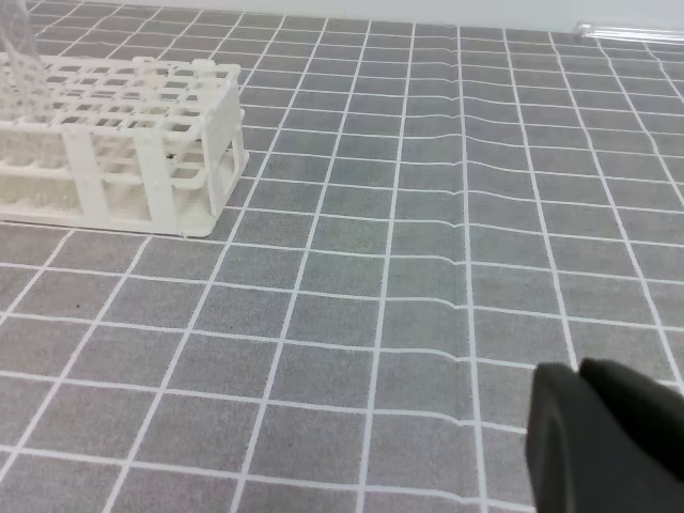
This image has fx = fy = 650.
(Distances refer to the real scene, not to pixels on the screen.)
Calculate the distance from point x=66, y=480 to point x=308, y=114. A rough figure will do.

36cm

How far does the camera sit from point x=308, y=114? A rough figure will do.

54cm

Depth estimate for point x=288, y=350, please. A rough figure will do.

32cm

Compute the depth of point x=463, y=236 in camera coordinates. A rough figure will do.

40cm

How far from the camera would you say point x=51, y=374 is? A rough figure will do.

31cm

